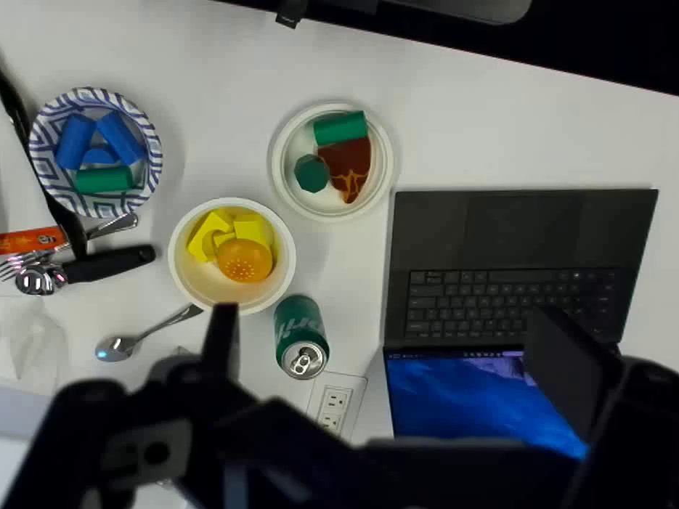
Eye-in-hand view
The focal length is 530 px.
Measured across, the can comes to 6.1 cm.
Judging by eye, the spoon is 72.7 cm from the camera.
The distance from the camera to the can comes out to 61.6 cm.
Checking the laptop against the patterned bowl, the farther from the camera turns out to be the laptop.
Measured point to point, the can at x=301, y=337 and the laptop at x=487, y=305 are 28.9 cm apart.
